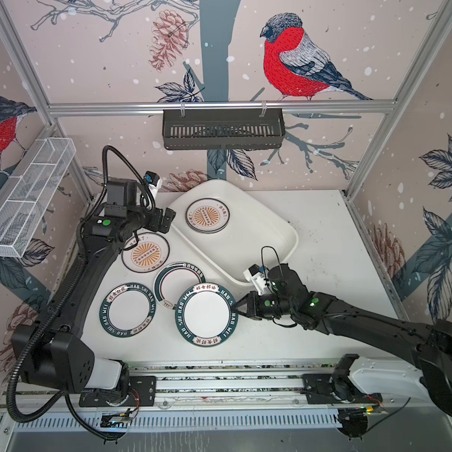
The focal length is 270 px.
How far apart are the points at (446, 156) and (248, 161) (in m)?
0.64
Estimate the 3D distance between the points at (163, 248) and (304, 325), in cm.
58.5
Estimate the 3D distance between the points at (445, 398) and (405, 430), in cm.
39.9
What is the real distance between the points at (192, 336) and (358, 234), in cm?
77.8
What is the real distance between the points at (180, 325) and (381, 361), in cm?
48.7
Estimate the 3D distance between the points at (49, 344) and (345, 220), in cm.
111.2
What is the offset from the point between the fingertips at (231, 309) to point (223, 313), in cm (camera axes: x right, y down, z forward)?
-2.3, 1.1, -0.3
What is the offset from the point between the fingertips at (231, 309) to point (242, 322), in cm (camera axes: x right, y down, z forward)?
4.2, 6.8, 8.0
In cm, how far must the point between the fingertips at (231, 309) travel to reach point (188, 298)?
13.2
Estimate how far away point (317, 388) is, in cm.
74.5
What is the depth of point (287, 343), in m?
0.84
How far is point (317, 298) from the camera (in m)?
0.64
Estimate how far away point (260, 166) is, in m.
1.18
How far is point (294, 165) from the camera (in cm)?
116.7
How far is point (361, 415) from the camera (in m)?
0.71
